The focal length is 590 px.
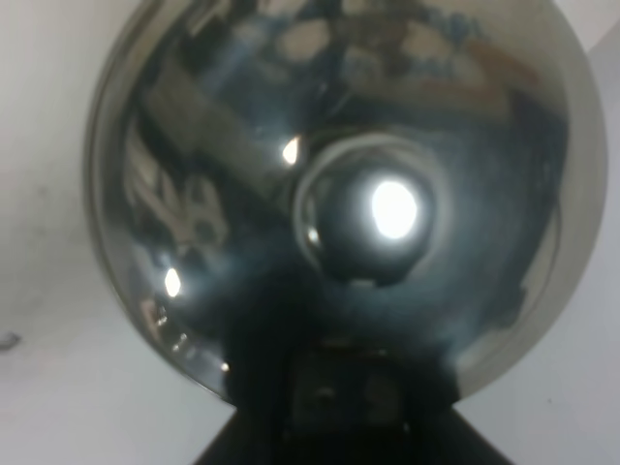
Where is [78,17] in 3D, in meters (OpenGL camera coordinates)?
(-0.068, 0.063, -0.173)

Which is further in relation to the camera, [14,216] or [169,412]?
[169,412]

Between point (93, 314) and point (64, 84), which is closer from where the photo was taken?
point (64, 84)

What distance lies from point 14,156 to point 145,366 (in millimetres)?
157

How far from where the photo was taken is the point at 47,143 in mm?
196

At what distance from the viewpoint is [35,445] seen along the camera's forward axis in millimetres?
314

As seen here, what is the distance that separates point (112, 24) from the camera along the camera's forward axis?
181 millimetres

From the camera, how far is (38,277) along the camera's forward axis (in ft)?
0.768

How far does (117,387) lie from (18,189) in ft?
0.492

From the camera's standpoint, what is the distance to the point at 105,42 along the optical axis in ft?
0.601

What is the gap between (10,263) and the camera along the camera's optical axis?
22.2cm

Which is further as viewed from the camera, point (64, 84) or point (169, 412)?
point (169, 412)

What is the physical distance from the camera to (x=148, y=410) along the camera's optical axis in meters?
0.351

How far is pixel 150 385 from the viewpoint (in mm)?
332

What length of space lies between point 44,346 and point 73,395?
0.049 meters

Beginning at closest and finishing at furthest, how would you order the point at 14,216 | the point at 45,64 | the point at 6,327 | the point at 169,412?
1. the point at 45,64
2. the point at 14,216
3. the point at 6,327
4. the point at 169,412

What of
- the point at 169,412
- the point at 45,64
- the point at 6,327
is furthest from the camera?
the point at 169,412

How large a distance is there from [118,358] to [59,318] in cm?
5.2

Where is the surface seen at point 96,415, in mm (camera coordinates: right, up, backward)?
(-118, -99, -325)

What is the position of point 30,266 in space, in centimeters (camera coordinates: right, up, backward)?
(-10.8, -1.3, -22.8)

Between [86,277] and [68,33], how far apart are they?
0.109 meters

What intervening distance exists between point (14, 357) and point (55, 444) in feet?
0.291

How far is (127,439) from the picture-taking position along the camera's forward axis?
360 mm
